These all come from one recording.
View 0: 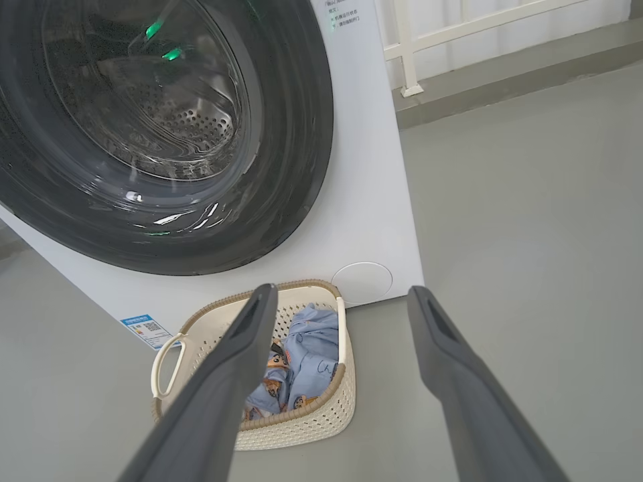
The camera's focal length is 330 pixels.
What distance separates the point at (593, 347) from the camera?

0.440 m

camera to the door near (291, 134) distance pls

0.366 m

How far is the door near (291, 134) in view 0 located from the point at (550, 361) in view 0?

0.456 m

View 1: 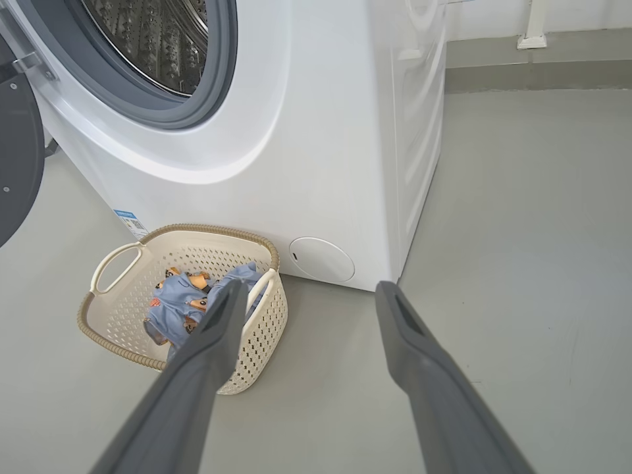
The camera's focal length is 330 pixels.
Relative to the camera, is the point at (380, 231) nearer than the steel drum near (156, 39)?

yes

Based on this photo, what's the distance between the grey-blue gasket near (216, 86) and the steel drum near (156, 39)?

0.240 m

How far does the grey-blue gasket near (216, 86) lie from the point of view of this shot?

0.353 m

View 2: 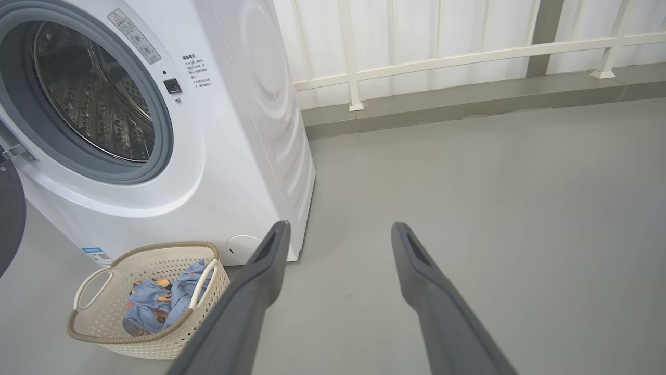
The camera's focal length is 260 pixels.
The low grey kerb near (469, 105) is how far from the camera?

1.091 m

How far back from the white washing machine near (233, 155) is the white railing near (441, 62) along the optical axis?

0.653 m

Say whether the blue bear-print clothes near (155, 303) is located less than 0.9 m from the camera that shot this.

yes

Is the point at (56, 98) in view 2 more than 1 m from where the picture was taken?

no

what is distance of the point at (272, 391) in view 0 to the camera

0.493 m

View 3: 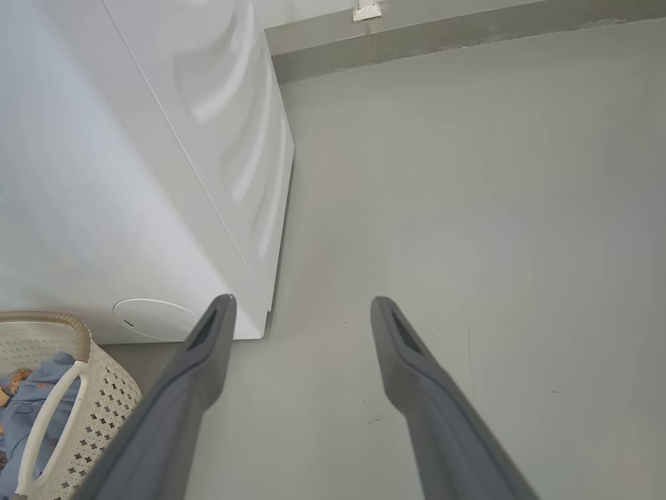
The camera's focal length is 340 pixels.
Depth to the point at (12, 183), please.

0.211 m

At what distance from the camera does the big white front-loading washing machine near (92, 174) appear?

0.207 m

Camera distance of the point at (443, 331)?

0.402 m

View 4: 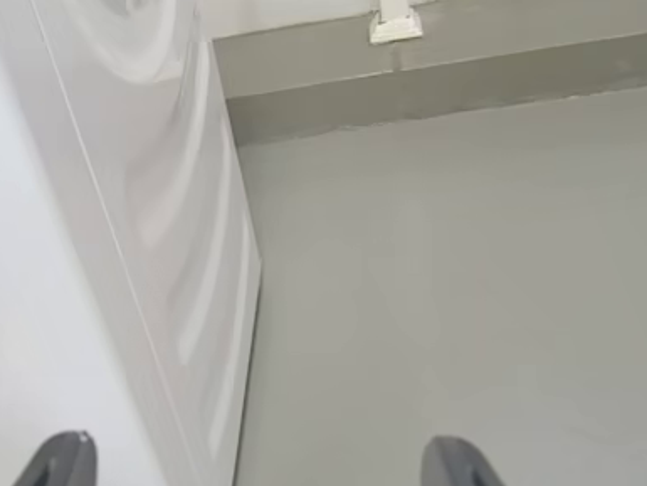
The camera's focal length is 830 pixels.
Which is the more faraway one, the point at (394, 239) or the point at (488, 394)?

the point at (394, 239)

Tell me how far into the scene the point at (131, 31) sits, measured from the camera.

0.506 m

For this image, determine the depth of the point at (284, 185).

1.059 m

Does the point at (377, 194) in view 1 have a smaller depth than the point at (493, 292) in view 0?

yes

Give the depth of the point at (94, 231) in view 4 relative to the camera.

0.410 m

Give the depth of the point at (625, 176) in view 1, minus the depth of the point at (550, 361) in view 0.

0.139 m

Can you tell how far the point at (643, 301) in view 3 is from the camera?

0.389 m

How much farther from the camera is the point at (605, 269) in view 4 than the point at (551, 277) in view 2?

0.324 m

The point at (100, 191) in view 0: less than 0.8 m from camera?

yes

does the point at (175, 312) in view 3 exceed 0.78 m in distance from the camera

no

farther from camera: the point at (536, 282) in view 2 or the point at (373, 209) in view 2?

the point at (373, 209) in view 2

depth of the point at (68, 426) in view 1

0.467 m

